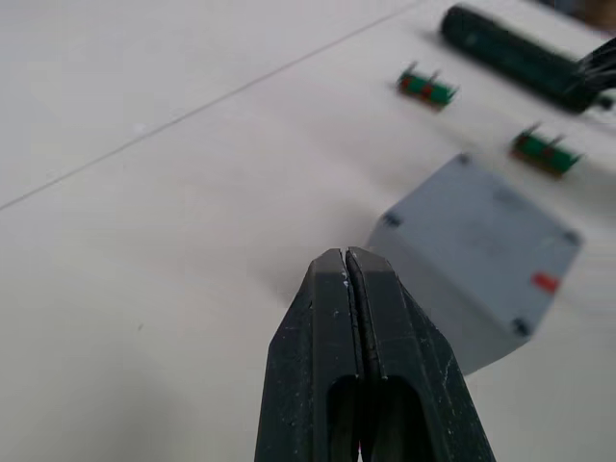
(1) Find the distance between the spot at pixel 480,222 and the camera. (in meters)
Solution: 0.169
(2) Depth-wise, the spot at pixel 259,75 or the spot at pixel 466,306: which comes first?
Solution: spot at pixel 466,306
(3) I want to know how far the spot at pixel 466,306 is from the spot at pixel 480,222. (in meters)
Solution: 0.043
